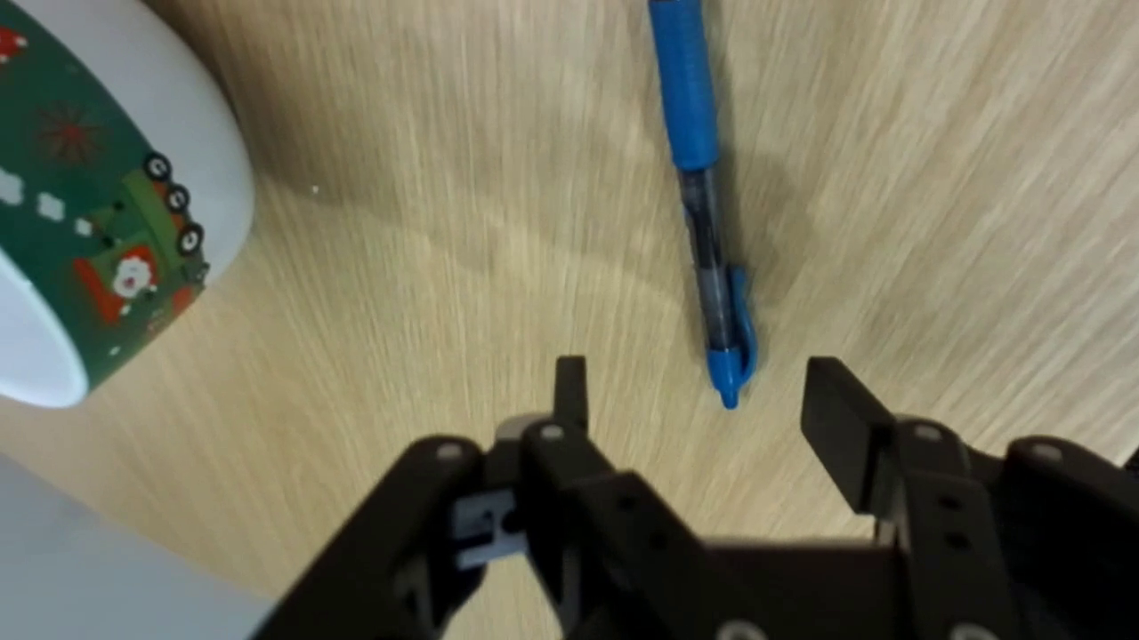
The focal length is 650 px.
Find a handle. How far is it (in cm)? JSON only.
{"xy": [678, 47], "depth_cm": 14.0}
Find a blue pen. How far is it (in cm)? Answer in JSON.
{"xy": [725, 348], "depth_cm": 19.3}
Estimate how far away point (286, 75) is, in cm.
19.6
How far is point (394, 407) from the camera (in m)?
0.307
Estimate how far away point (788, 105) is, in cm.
15.0
